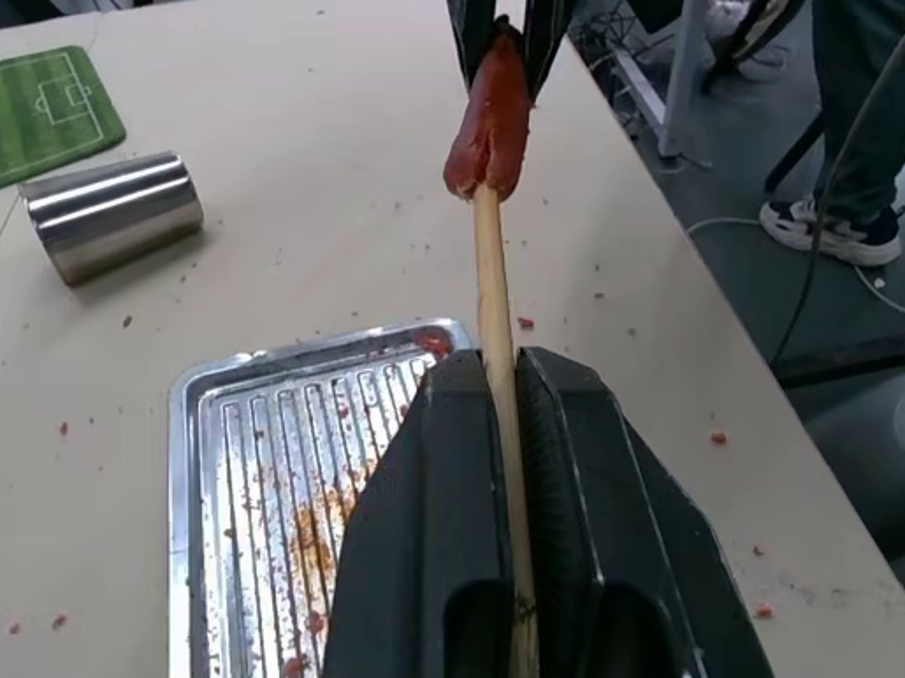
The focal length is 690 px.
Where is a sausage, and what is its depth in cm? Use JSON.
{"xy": [487, 116], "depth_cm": 15.4}
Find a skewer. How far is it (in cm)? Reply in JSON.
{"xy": [494, 308], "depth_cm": 10.4}
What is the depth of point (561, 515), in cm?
6.7
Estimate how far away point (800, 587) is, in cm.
22.6
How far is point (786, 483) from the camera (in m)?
0.252
